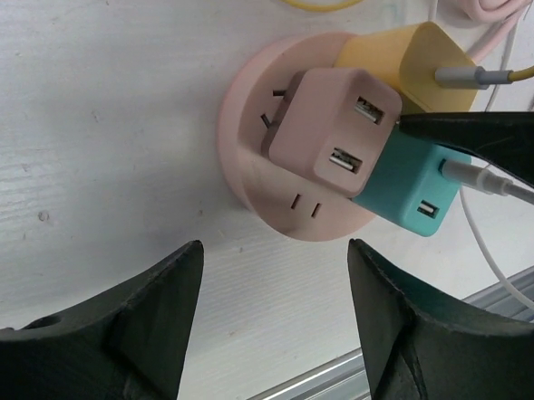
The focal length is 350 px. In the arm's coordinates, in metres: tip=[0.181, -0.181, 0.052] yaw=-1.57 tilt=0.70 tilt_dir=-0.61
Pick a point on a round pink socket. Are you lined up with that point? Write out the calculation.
Round pink socket: pixel (301, 209)
Where the gripper would land if lowered vertically: (243, 210)
Error right in the image ≈ 0.019 m
Error up in the image ≈ 0.008 m
Image right, in the arm's axes = (cos(yaw), sin(yaw)) = (cos(-1.57), sin(-1.57)) = (0.001, -1.000)
Image up, in the arm's axes = (-sin(yaw), cos(yaw)) = (1.000, 0.001)
Move = error right · image right + error up · image up = 0.019 · (0.001, -1.000) + 0.008 · (1.000, 0.001) = (0.008, -0.019) m
Goal = tip + move = (0.181, -0.181) + (0.008, -0.019) = (0.189, -0.200) m
Distance to move = √(0.008² + (-0.019)²) = 0.021 m
Lined up (within 0.02 m)? 0.021 ≥ 0.02, so no
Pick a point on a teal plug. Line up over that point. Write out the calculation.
Teal plug: pixel (408, 191)
Where the gripper would land if lowered vertically: (243, 210)
Error right in the image ≈ 0.043 m
Error up in the image ≈ 0.025 m
Image right, in the arm's axes = (cos(yaw), sin(yaw)) = (cos(-1.57), sin(-1.57)) = (0.001, -1.000)
Image up, in the arm's axes = (-sin(yaw), cos(yaw)) = (1.000, 0.001)
Move = error right · image right + error up · image up = 0.043 · (0.001, -1.000) + 0.025 · (1.000, 0.001) = (0.025, -0.043) m
Goal = tip + move = (0.181, -0.181) + (0.025, -0.043) = (0.206, -0.224) m
Distance to move = √(0.025² + (-0.043)²) = 0.050 m
Lined up to begin with (within 0.02 m)? 0.050 ≥ 0.02, so no
